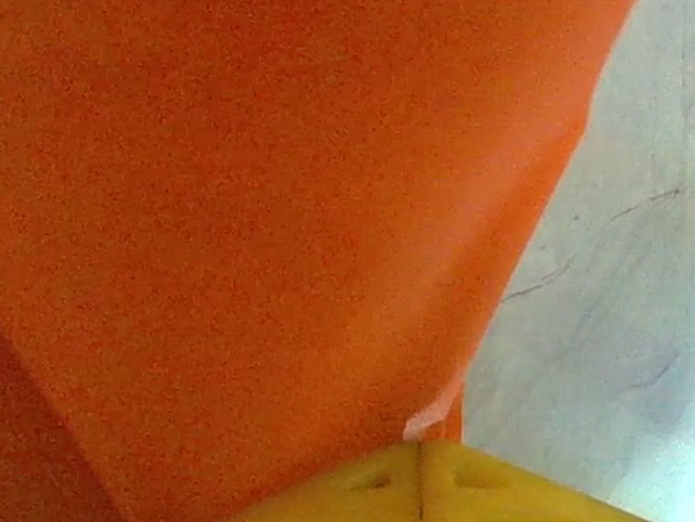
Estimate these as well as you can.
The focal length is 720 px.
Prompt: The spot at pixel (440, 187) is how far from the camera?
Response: around 7.8 cm

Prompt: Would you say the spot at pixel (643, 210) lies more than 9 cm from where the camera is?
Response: yes

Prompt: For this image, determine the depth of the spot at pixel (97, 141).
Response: around 5.2 cm

